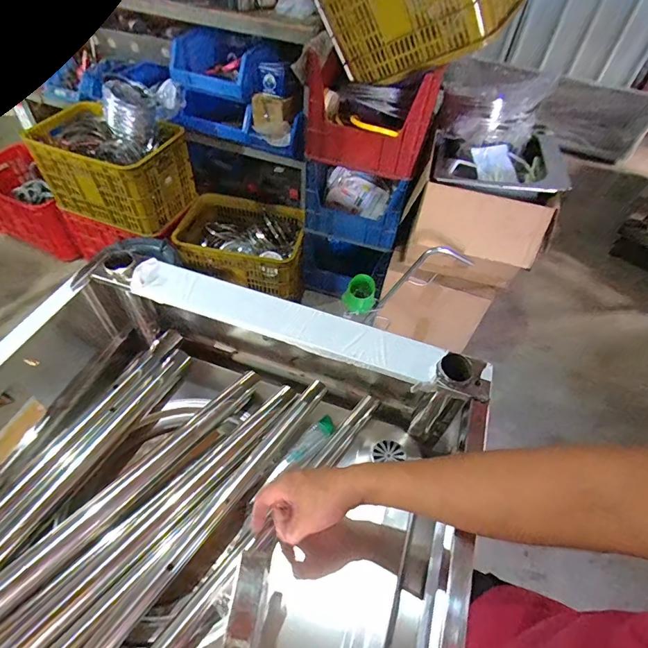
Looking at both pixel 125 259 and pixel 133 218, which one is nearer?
pixel 125 259

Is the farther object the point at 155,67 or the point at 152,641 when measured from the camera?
the point at 155,67

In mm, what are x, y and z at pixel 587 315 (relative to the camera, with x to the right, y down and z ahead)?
(1295, -43, 2017)

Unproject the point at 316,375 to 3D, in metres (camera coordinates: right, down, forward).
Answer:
(-0.015, 0.095, 0.757)

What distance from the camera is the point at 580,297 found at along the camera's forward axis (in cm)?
209.0

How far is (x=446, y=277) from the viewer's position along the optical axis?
1.559 meters

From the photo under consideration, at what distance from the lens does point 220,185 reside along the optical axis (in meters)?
1.954

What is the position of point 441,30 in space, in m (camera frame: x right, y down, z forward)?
(0.317, -0.790, 1.105)

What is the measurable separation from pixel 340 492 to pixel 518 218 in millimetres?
1117

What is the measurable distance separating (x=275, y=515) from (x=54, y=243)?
76.54 inches

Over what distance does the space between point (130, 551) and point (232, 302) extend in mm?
379

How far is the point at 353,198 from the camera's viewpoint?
171.0cm

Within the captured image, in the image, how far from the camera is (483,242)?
1.331 metres

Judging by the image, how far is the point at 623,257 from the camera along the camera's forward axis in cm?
216.3

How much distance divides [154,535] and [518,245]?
1244 millimetres

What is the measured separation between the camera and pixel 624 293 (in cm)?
207.2

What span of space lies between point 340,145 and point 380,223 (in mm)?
336

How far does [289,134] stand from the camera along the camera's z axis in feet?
4.924

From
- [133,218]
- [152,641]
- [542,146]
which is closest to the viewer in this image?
[152,641]

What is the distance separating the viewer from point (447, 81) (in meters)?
1.456

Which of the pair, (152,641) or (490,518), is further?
(152,641)

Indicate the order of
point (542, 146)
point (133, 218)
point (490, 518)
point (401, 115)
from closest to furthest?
1. point (490, 518)
2. point (401, 115)
3. point (542, 146)
4. point (133, 218)

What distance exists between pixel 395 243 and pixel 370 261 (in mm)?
177
